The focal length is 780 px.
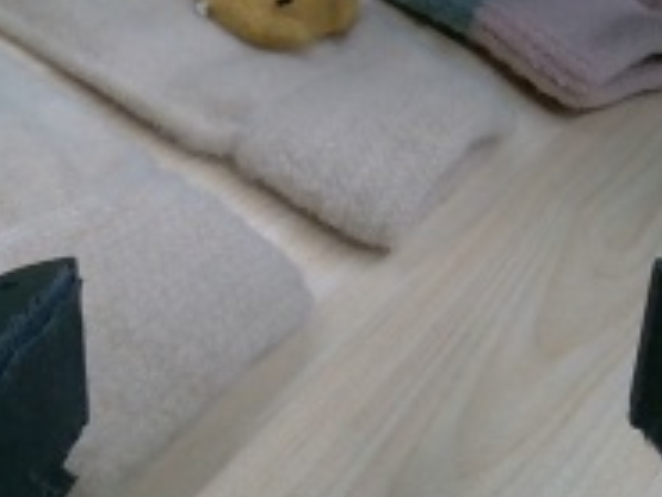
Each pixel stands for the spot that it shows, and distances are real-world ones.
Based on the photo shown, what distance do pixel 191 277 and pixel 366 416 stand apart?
49mm

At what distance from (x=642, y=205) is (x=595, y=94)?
41 millimetres

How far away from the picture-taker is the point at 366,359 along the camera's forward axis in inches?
7.08

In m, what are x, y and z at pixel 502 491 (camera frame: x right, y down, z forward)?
(0.036, 0.051, 0.165)

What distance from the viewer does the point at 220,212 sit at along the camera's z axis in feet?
0.596

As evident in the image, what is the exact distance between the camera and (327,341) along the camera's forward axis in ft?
0.593

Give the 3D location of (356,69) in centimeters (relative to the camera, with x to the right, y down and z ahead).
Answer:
(0.7, -5.3, 23.3)

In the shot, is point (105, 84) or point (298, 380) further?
point (105, 84)

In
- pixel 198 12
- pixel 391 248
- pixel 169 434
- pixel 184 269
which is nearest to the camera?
pixel 169 434

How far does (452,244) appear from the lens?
8.34 inches

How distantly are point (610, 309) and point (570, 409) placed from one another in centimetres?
3.8

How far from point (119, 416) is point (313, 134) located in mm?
95

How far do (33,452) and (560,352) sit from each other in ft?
0.475

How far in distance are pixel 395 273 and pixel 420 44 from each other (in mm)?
100

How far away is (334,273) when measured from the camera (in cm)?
19.5

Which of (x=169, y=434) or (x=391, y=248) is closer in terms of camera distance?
(x=169, y=434)

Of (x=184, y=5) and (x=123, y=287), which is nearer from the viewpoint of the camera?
(x=123, y=287)

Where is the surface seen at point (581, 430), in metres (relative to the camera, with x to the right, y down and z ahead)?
(0.057, 0.042, 0.181)

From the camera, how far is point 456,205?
22.3 cm

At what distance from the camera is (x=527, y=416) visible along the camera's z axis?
7.08 inches

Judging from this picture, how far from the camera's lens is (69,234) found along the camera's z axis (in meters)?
0.167

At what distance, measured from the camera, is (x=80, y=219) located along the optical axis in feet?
0.559

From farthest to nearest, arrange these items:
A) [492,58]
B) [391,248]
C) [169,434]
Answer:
[492,58] > [391,248] > [169,434]
